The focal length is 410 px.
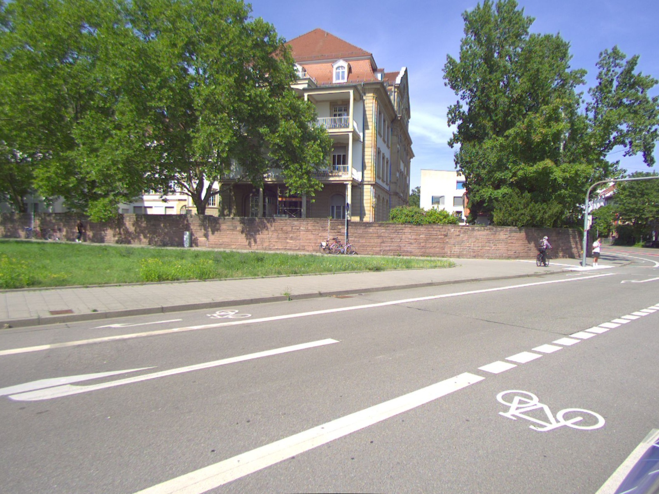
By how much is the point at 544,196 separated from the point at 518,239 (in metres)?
3.48

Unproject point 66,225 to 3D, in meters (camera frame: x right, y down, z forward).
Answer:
(-22.32, -1.75, 35.25)

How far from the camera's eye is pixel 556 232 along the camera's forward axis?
31.2m

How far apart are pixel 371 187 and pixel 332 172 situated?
4373 mm

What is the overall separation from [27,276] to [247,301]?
5.03m

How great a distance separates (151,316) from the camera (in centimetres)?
777

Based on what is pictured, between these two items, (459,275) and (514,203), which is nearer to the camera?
(459,275)

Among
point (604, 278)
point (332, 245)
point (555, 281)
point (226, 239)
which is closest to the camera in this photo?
point (555, 281)

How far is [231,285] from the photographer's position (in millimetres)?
11134

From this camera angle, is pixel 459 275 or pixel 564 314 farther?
pixel 459 275

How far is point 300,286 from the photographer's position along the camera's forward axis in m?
11.4

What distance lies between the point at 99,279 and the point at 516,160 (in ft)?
97.6

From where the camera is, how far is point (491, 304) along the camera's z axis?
32.1 ft

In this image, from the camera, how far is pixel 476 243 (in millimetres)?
28364

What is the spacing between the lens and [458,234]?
91.9 ft

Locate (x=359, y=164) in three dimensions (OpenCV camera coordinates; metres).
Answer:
(2.94, -7.75, 39.92)

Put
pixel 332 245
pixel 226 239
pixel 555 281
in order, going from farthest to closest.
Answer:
pixel 226 239, pixel 332 245, pixel 555 281

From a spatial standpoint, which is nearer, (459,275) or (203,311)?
(203,311)

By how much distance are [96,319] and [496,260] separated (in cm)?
2388

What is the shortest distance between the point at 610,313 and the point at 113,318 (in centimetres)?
997

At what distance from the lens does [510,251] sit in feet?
95.9

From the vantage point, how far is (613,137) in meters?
29.0

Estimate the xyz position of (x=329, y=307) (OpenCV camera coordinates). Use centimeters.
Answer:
(0, 129, 910)
